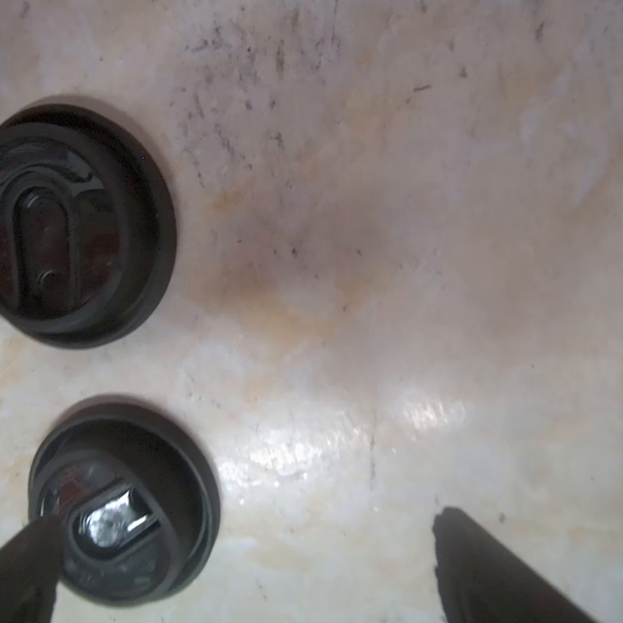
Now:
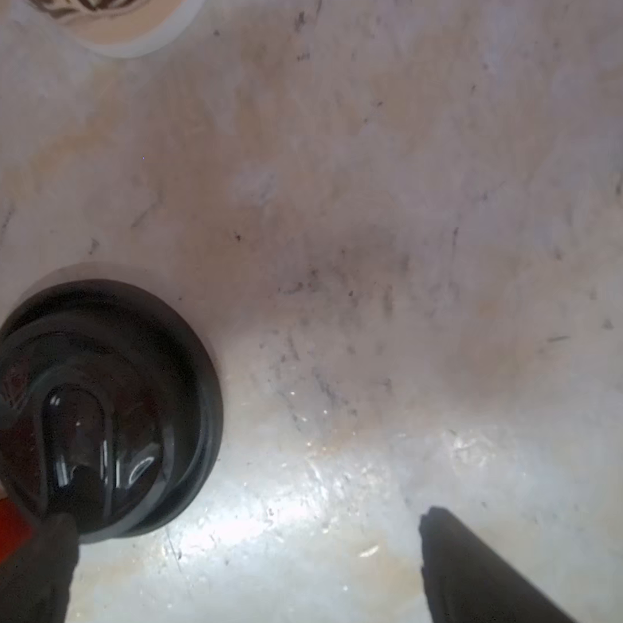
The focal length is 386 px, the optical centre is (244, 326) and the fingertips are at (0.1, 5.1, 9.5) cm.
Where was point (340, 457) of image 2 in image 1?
[238, 212]
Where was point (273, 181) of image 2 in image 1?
out of view
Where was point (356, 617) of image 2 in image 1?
[250, 366]
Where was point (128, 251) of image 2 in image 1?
[55, 13]
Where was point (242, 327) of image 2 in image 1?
[154, 85]
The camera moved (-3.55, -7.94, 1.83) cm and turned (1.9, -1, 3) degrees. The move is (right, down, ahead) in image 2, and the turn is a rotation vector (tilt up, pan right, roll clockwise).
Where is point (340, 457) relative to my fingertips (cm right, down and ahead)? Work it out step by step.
Same point in image 1: (238, 212)
Lens distortion: small, but non-square pixels can throw off triangulation
Depth by eye ≈ 13.4 cm
Right of the camera ≈ 3.3 cm
Down from the camera ≈ 4.2 cm
From the fingertips = (right, down, depth) − fingertips = (3.3, 4.2, 13.4) − (0.1, 5.1, 9.5) = (3.2, -0.9, 3.9) cm
If I closed now, would that point be between the fingertips? no
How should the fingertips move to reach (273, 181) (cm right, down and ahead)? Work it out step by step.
Same point in image 1: out of view, so can't triangulate
Depth by eye ≈ 12.4 cm
Right of the camera ≈ 0.9 cm
Down from the camera ≈ -4.3 cm
From the fingertips = (right, down, depth) − fingertips = (0.9, -4.3, 12.4) − (0.1, 5.1, 9.5) = (0.8, -9.4, 2.9) cm
If I closed now, would that point be between the fingertips? no
